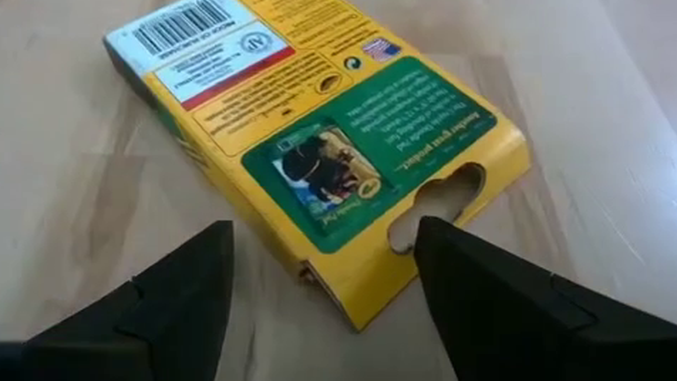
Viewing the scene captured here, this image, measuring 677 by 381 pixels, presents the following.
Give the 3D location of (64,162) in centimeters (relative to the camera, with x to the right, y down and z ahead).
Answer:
(-7.5, -0.7, 12.0)

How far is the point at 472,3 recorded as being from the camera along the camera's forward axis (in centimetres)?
17.4

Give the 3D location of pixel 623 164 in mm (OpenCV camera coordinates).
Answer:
(80, -8, 138)

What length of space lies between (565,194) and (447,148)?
0.039 meters

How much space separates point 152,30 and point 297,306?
0.093 meters

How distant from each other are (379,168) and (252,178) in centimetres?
3.0

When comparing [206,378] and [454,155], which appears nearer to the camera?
[206,378]

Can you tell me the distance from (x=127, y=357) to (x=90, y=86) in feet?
0.369

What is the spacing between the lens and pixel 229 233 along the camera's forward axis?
99mm

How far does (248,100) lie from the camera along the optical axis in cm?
12.0

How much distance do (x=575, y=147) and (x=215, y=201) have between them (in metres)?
0.103

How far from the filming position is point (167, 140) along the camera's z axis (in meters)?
0.128

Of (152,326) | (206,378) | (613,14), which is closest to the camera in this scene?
(152,326)

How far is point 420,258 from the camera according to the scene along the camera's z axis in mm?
108

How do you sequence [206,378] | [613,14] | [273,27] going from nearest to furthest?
[206,378]
[273,27]
[613,14]

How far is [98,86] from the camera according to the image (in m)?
0.136

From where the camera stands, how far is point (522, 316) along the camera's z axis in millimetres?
71

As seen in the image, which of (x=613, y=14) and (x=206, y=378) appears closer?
(x=206, y=378)

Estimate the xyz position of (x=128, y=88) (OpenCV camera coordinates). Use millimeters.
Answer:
(-65, -31, 137)

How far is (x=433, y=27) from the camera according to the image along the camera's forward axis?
0.540ft

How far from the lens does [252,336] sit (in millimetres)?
102

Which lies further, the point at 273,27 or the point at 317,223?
the point at 273,27

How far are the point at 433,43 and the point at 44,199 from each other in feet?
0.425
